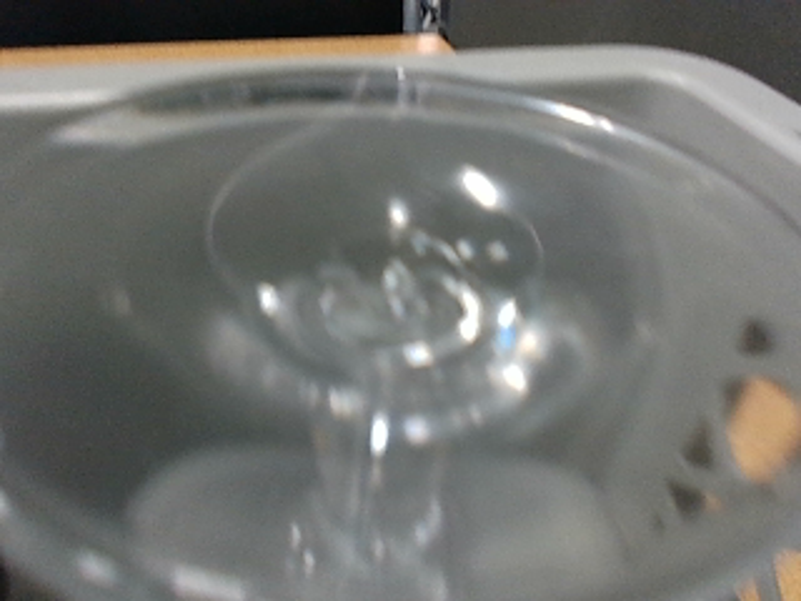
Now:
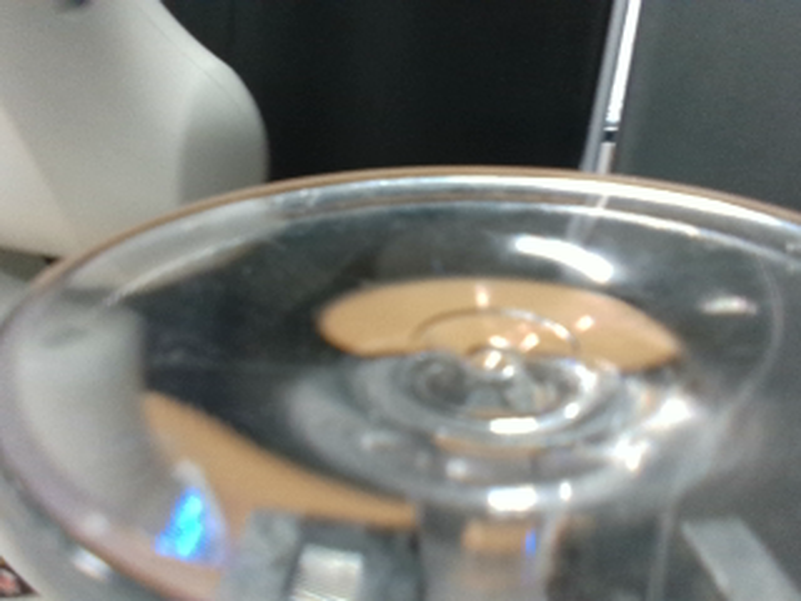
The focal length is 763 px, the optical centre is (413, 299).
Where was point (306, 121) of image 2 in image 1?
out of view
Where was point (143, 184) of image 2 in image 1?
out of view
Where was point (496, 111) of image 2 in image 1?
out of view
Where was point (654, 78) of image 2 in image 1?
out of view
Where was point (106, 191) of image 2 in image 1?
out of view
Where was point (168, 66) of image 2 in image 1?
out of view
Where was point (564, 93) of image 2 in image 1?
out of view
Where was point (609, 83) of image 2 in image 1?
out of view
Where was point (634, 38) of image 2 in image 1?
out of view
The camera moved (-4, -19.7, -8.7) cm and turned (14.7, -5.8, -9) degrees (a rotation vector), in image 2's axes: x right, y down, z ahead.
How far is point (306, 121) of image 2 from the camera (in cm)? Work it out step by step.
Same point in image 1: out of view, so can't triangulate
Depth by eye ≈ 71.8 cm
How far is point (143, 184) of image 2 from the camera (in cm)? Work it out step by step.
Same point in image 1: out of view, so can't triangulate
Depth by eye ≈ 34.1 cm
